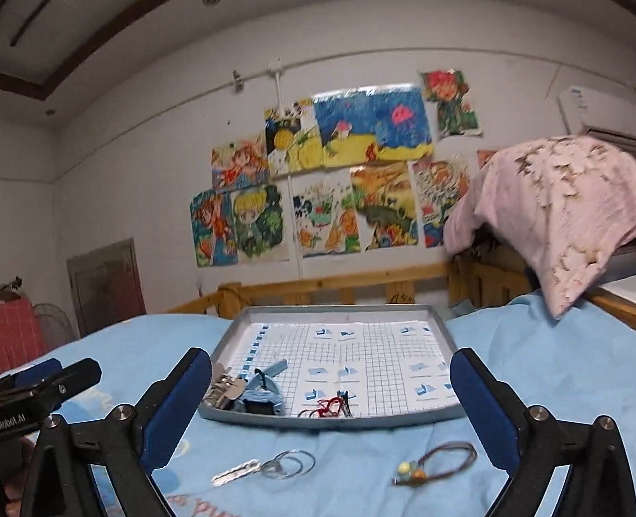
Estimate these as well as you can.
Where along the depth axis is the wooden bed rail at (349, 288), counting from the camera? It's 120.8 centimeters away.
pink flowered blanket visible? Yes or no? yes
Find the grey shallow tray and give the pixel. (440, 328)
